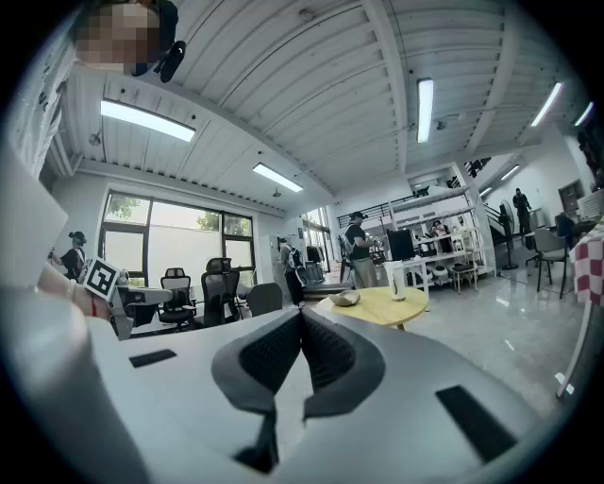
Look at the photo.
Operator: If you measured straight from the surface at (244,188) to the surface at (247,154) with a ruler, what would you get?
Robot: I'd say 1.09 m.
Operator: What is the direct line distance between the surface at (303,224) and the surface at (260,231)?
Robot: Around 1.91 m, point to point.
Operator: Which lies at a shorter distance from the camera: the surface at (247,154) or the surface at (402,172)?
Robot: The surface at (247,154) is closer to the camera.
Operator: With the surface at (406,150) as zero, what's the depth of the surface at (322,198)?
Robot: 2.08 m farther.
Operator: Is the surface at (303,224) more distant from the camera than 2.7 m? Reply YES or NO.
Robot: YES
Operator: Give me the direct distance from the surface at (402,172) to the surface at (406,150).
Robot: Close to 0.87 m.
